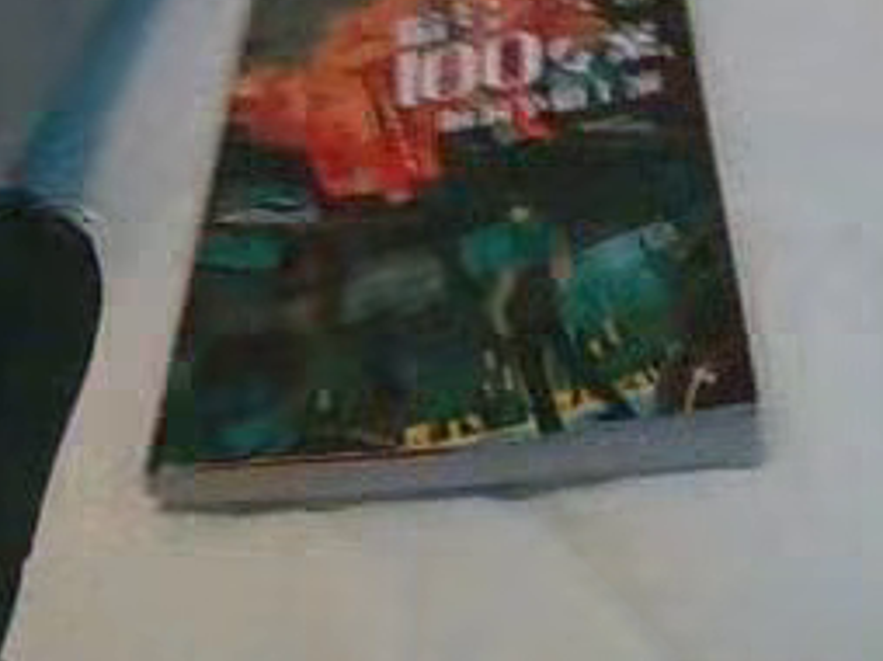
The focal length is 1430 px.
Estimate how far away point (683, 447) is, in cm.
32.5
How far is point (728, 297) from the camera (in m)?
0.343
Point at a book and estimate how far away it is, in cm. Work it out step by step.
Position in the image: (467, 287)
Endpoints: (200, 236), (719, 179)
Apparent size = √((719 − 200)² + (236 − 179)²) = 522 px
Real size ≈ 14.6 cm
Distance = focal length × real size ÷ apparent size = 1430 × 14.6 ÷ 522 = 40.0 cm
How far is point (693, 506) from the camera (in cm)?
32.4
